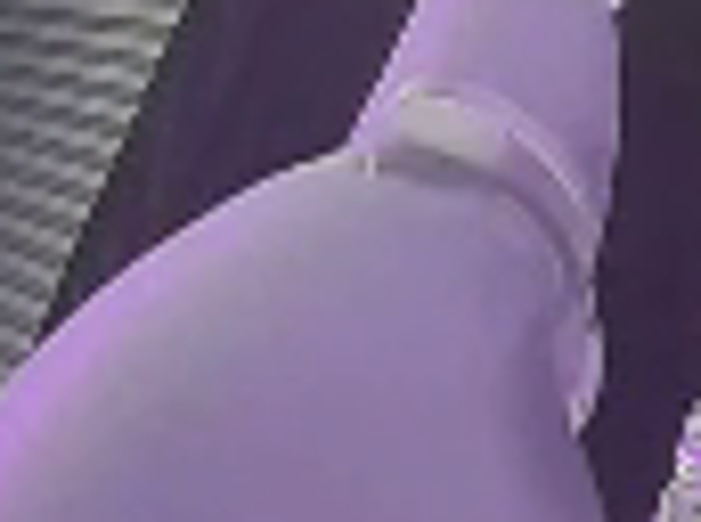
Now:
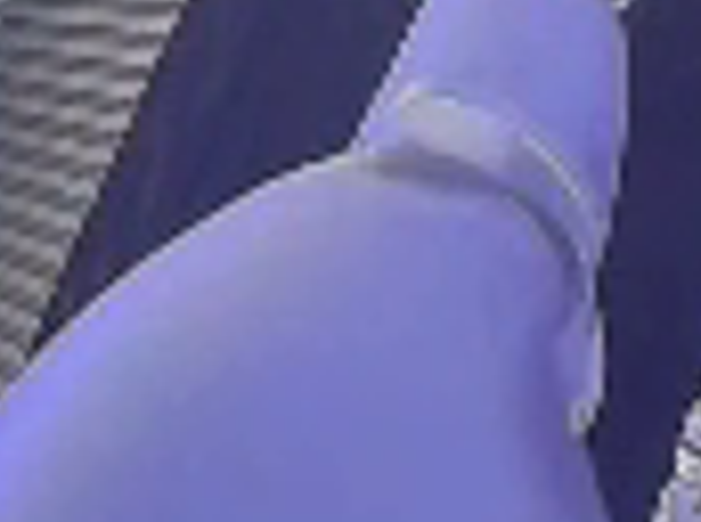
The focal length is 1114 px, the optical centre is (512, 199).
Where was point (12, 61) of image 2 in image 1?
[16, 48]
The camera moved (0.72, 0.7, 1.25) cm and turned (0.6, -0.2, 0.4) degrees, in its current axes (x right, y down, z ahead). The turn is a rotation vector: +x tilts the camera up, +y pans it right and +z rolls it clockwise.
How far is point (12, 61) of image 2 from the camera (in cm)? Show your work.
Match in image 1: (16, 48)
Lens distortion: too large to triangulate
Estimated depth: about 144.8 cm
